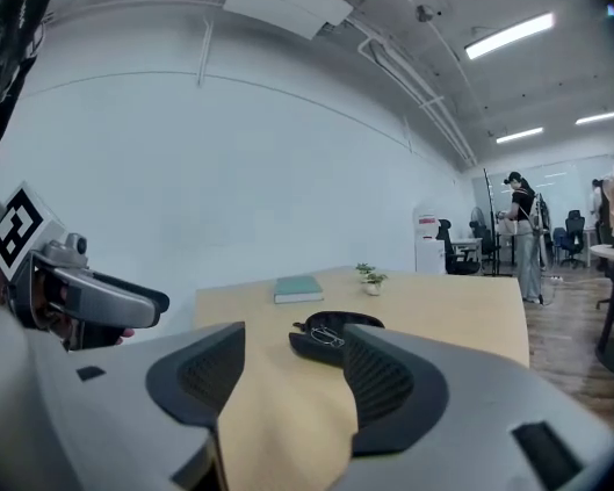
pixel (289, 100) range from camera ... 1163 mm.
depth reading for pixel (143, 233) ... 677 mm.
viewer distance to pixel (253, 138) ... 1005 mm.
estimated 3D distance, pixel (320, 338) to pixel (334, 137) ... 1585 mm.
